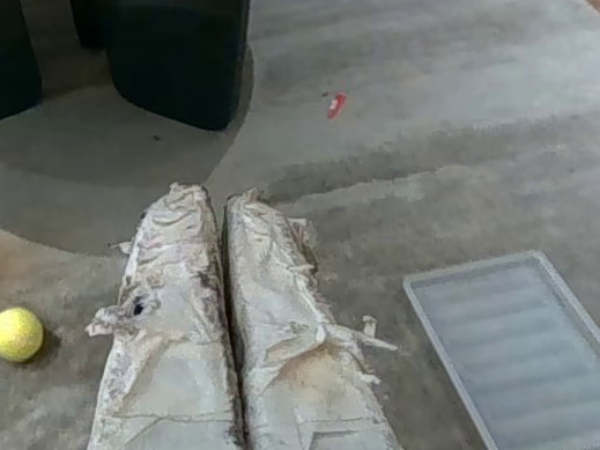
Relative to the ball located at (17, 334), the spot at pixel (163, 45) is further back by 28.1 centimeters.
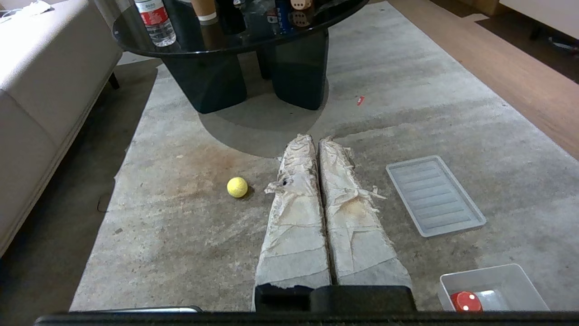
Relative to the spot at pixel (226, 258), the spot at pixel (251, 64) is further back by 78.1 centimeters.
